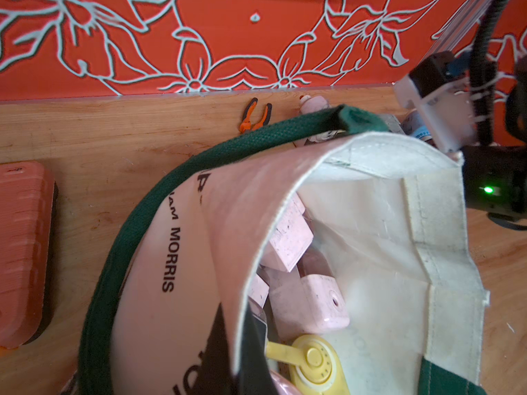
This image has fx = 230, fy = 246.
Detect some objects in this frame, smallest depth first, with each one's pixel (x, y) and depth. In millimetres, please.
1. pink plastic block: [311, 304]; 218 mm
2. orange handled pliers: [246, 125]; 445 mm

